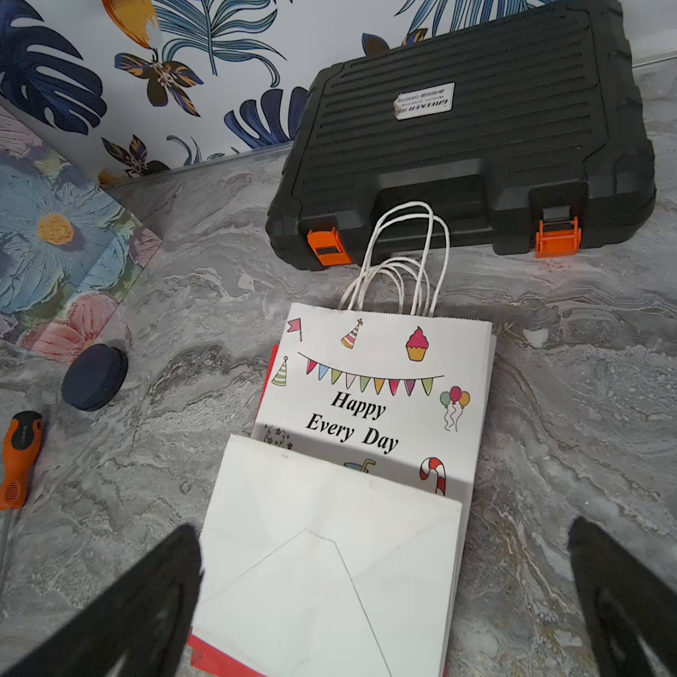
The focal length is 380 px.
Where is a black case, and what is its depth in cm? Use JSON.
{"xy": [539, 146], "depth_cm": 34.8}
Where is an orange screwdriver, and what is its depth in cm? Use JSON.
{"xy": [27, 424], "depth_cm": 48.0}
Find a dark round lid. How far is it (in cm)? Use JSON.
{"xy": [95, 377], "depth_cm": 48.0}
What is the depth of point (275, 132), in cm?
63.9
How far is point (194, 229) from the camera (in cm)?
59.1
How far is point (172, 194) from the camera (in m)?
0.66
